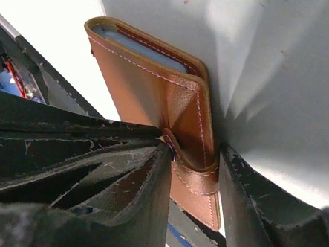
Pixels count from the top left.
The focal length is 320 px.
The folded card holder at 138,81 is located 4 centimetres from the end effector's fingertips.
